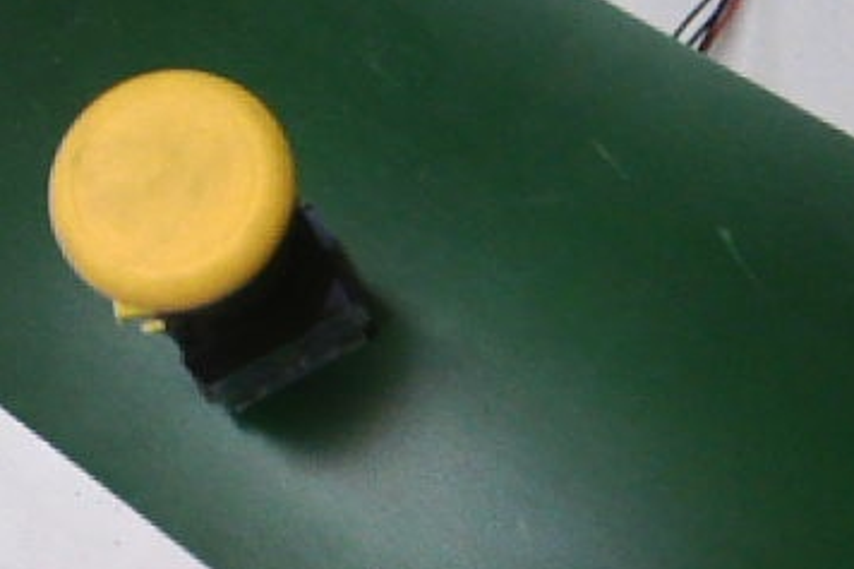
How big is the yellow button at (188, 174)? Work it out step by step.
Physical span ≈ 3.6 cm
Opposite edges: (84, 279), (260, 102)
Span in the image = √((260 - 84)² + (279 - 102)²) = 250 px
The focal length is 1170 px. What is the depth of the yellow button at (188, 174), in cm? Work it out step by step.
Depth = focal length × physical span / span in the image = 1170 × 3.6 / 250 = 16.8 cm
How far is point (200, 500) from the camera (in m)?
0.236
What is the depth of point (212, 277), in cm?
16.7
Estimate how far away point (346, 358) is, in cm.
24.1
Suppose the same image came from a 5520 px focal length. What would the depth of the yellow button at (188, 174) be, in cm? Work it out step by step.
Depth = focal length × physical span / span in the image = 5520 × 3.6 / 250 = 79.5 cm
